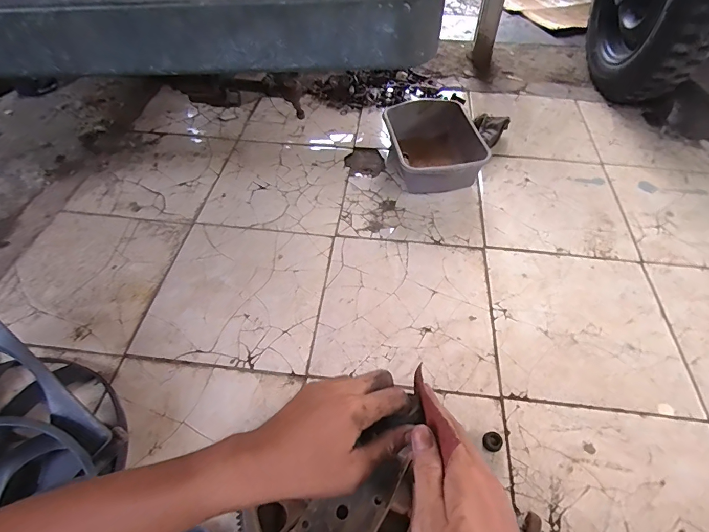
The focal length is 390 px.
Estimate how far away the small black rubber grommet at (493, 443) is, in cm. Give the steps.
Opposite edges: (492, 431), (492, 452)
Real size ≈ 4.1 cm
Size in pixels = 452 − 431 = 21 px
Distance = focal length × real size / size in pixels = 390 × 4.1 / 21 = 76.1 cm
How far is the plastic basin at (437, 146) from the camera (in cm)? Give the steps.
Opposite edges: (388, 155), (491, 154)
Real size ≈ 32.5 cm
Size in pixels = √((491 − 388)² + (155 − 154)²) = 103 px
Distance = focal length × real size / size in pixels = 390 × 32.5 / 103 = 123.1 cm
